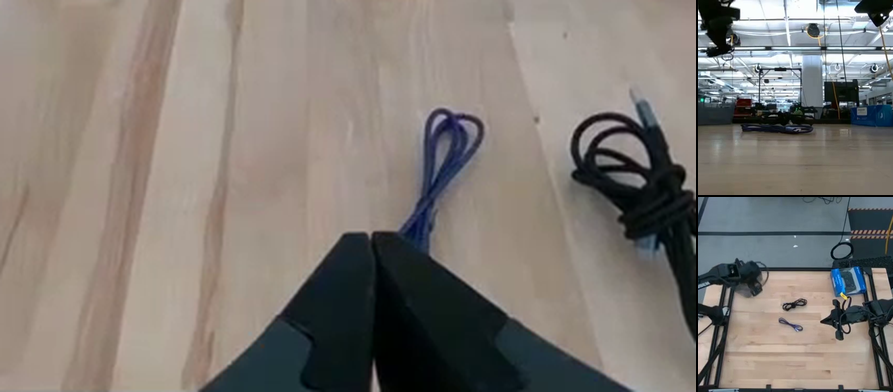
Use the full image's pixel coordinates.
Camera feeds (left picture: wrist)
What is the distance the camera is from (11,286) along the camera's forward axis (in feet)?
1.111

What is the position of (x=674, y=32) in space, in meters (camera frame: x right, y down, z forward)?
(0.218, -0.111, 0.458)

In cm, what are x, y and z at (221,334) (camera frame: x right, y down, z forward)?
(-6.2, 6.6, 32.8)

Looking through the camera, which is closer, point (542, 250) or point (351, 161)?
point (542, 250)

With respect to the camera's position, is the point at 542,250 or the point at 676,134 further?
the point at 676,134

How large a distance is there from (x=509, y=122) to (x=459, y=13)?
10.1 cm

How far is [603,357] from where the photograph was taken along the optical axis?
327mm

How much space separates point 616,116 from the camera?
14.78 inches

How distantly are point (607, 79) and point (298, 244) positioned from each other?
226 millimetres

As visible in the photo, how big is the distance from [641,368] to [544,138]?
138 mm

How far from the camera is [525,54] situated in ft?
1.453

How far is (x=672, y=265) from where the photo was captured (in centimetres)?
33.3

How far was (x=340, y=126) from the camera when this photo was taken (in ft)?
1.328

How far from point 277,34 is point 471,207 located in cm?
18.1

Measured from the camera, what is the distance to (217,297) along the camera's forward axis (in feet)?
1.112

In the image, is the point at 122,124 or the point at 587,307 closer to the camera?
the point at 587,307

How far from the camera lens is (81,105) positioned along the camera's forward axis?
1.349 ft

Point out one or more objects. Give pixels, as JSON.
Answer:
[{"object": "black cable", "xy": [674, 242]}, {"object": "purple-blue cable", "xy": [444, 170]}]
